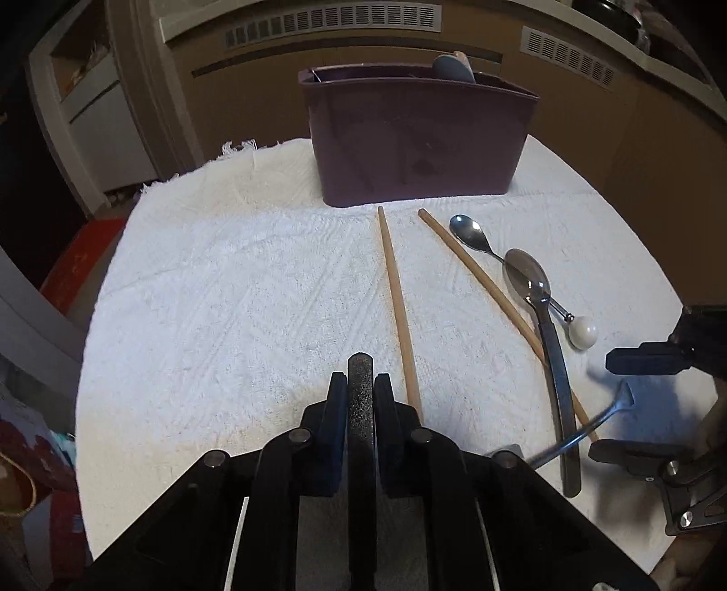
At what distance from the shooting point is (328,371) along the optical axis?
144mm

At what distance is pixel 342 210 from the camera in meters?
0.21

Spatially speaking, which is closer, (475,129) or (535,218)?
(475,129)

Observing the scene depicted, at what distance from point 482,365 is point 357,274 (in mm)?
94

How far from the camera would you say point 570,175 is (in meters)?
0.27

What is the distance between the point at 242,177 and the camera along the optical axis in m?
0.25

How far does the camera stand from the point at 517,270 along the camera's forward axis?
17.3 cm

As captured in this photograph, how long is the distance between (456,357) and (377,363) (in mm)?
44

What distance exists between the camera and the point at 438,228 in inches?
7.69

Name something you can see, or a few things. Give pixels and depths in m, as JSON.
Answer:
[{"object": "white towel", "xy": [227, 296], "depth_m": 0.172}, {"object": "purple caddy", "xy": [418, 141], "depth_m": 0.174}]

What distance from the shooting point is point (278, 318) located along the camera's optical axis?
162 mm

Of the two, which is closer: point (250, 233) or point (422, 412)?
point (422, 412)

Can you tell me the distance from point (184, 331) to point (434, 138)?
221 millimetres

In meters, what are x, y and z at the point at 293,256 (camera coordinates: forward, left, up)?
(0.188, 0.048, 0.037)

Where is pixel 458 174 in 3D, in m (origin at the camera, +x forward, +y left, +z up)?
(0.205, -0.080, 0.112)

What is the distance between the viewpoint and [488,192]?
0.23 m

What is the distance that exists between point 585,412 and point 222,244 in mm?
281
